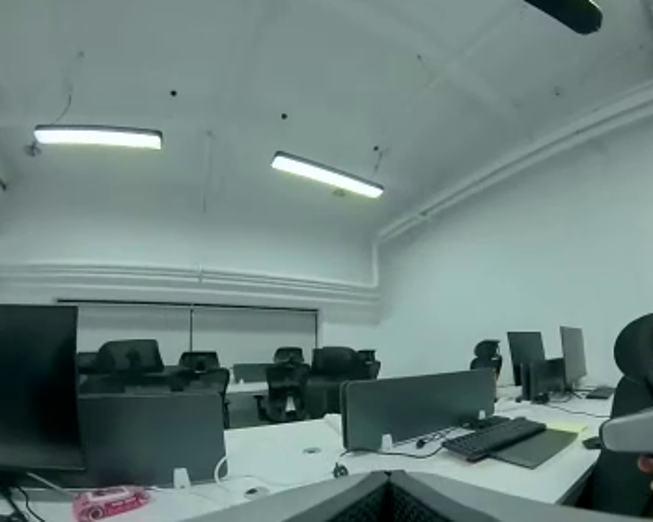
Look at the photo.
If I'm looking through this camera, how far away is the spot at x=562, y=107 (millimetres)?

It's 2111 millimetres away.

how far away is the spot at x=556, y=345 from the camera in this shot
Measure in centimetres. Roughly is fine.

The depth is 188 centimetres.

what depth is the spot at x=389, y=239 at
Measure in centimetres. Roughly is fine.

444 centimetres.

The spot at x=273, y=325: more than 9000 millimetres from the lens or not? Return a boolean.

false

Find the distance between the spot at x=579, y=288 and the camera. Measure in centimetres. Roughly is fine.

The depth is 183 centimetres.

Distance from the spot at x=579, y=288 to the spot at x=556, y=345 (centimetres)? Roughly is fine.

Around 56 centimetres, point to point.

